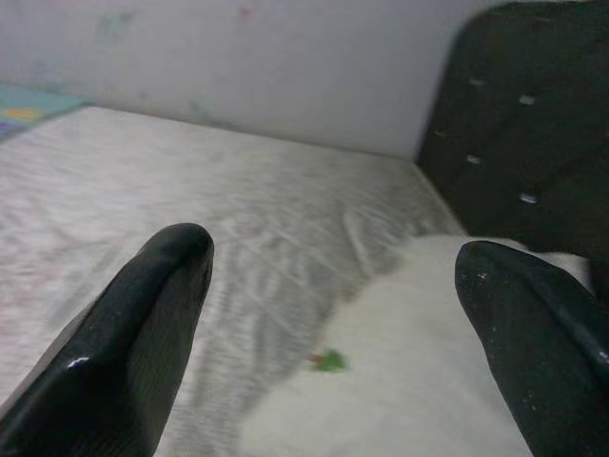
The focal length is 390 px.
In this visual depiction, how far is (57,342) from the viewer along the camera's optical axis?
0.061 m

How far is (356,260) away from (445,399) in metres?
0.463

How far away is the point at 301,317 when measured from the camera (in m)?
0.629

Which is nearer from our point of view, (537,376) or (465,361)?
(537,376)

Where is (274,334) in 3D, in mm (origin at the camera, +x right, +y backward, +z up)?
(-50, -587, -160)

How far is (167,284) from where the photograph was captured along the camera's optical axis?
7.3 centimetres

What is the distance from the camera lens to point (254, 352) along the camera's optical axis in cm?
55.0

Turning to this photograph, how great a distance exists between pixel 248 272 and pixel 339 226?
29.7cm

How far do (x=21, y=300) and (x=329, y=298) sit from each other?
46.8cm

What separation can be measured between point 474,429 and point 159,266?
353 millimetres

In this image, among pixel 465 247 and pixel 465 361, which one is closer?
pixel 465 247

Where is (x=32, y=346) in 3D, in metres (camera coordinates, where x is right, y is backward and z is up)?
(-0.350, -0.495, -0.149)

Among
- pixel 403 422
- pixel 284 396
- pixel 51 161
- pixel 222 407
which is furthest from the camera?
pixel 51 161

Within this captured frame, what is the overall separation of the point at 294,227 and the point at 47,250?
47.0cm

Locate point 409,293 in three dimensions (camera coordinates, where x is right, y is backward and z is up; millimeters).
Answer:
(129, -497, -83)

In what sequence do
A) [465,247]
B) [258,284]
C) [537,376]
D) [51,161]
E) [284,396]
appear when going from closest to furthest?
1. [537,376]
2. [465,247]
3. [284,396]
4. [258,284]
5. [51,161]

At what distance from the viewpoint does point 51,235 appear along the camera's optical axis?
0.700 m

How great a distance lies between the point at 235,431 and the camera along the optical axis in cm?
44.7

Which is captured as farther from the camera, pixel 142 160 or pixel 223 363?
pixel 142 160

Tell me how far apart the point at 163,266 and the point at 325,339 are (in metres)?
0.415

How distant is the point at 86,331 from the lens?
6.1cm

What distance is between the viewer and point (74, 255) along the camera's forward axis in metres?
0.662

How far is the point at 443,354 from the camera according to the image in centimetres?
39.9
